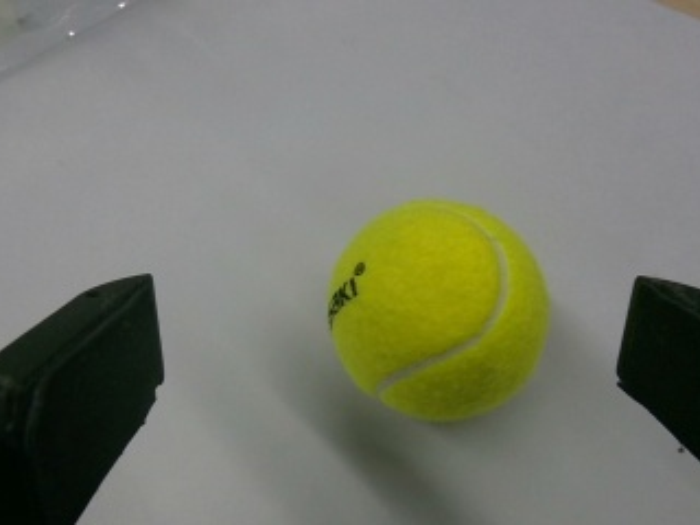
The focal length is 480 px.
**Question:** does the ball at (440,309) sit closer to the lens than the spot at (106,427) does
**Answer:** No.

**Question:** Can you measure the ball at (440,309) to the spot at (197,486)?
**Answer:** 0.103 meters.

**Question:** which is nearer, the spot at (226,421) or the spot at (292,191)
**Answer:** The spot at (226,421).

**Question:** What's the distance to the spot at (272,261) from the camera position?
**Answer:** 0.196 meters.

**Question:** Give me the depth of the spot at (202,488).
**Answer:** 0.155 meters.

**Question:** Compute the norm of the vector from the spot at (248,412) to the spot at (226,421).
**Answer:** 0.008 meters.

**Question:** How far does the spot at (248,412) lie from the point of view of this shot?
**Answer:** 0.167 meters.

